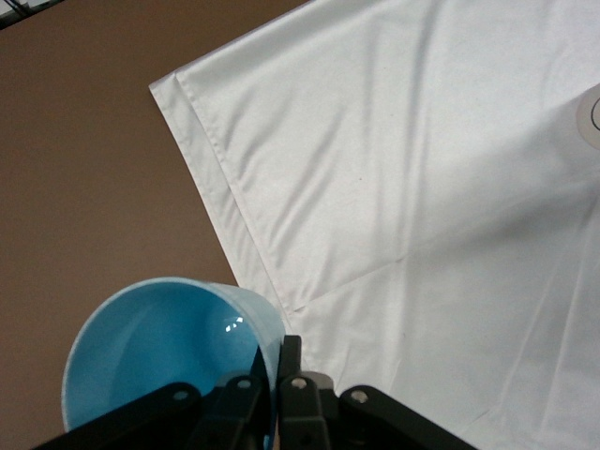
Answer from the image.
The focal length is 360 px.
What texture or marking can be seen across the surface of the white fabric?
The white fabric has creases and wrinkles across it.
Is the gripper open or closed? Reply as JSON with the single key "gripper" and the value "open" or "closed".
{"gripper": "closed"}
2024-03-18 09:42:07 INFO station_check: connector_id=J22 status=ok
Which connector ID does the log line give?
The log line gives the connector ID as J22.
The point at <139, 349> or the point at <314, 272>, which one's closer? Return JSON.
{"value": "point at <139, 349>"}
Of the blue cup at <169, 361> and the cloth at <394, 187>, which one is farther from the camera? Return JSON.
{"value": "cloth"}
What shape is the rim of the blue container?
The rim of the blue container is round.
